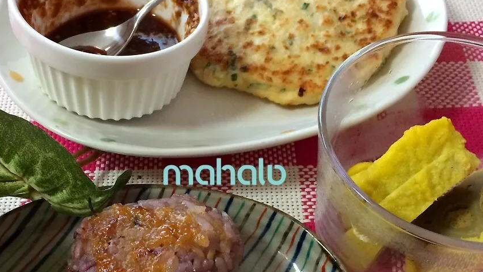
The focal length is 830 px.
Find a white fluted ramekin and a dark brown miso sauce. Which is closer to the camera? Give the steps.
White fluted ramekin: pixel (101, 71), depth ≈ 30.6 cm
Dark brown miso sauce: pixel (111, 18), depth ≈ 34.9 cm
Comparison: 30.6 < 34.9
Closer: white fluted ramekin
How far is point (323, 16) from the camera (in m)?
0.348
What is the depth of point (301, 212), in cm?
32.4
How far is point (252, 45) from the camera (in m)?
0.343
